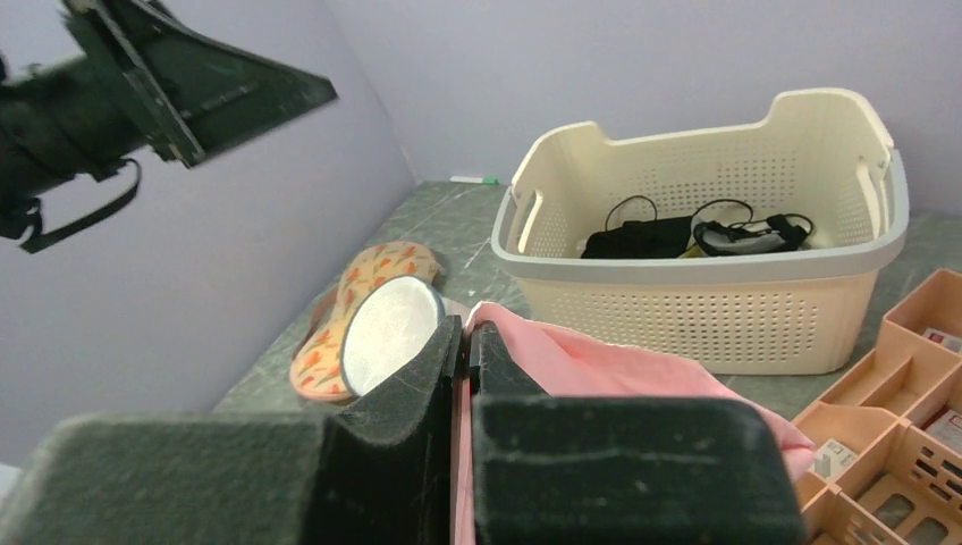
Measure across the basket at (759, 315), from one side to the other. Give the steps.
Physical size ≈ 29.8 cm
Opposite edges: (686, 132), (722, 373)
Size in pixels = sqrt((722 - 686)^2 + (373 - 132)^2) = 244 px
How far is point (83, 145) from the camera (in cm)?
26.4
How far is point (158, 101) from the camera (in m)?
0.237
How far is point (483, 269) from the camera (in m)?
0.821
